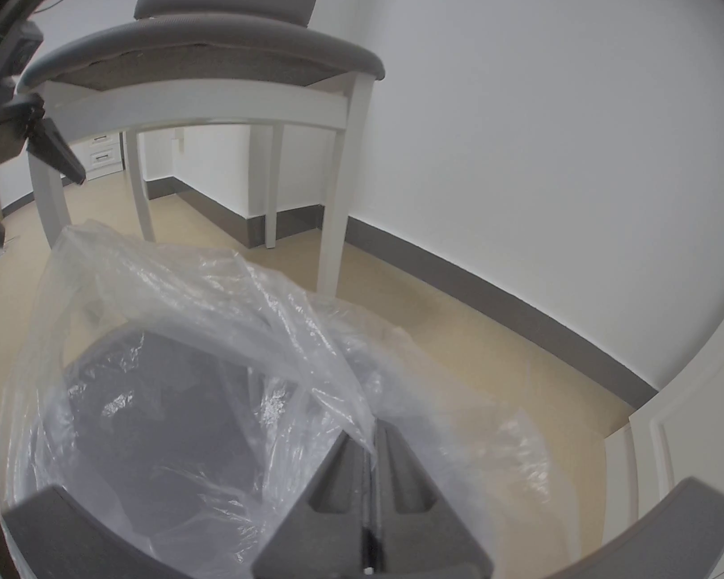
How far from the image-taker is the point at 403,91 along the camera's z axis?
49.4 centimetres

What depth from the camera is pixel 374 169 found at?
0.637 m

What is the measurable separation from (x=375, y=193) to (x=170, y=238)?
0.673m

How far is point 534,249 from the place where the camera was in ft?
1.554

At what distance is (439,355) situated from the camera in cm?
45.3

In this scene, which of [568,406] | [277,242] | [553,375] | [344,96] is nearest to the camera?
[344,96]

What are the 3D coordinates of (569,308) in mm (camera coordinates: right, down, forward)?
(529, 40, 461)

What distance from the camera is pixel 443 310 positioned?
1.925 feet

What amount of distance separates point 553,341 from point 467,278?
302mm

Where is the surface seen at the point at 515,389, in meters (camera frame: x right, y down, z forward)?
(0.327, 0.209, 0.407)

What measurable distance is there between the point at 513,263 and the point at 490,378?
0.961 ft

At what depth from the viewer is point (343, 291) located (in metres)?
0.567

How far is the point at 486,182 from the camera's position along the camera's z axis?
0.485 meters

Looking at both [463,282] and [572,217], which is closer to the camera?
[572,217]

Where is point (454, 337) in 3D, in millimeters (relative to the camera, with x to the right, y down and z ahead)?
(216, 112, 508)

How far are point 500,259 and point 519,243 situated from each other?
63 millimetres

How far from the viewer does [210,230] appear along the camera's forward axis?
693 mm

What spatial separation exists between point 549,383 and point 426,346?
335mm

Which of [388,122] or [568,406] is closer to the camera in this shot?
[568,406]

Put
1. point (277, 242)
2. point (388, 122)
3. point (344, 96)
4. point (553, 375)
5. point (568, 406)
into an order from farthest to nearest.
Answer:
point (277, 242)
point (388, 122)
point (553, 375)
point (568, 406)
point (344, 96)

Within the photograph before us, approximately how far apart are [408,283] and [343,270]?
19.0 centimetres

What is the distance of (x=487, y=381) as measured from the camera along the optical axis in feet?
1.360

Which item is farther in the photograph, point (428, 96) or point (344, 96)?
point (428, 96)
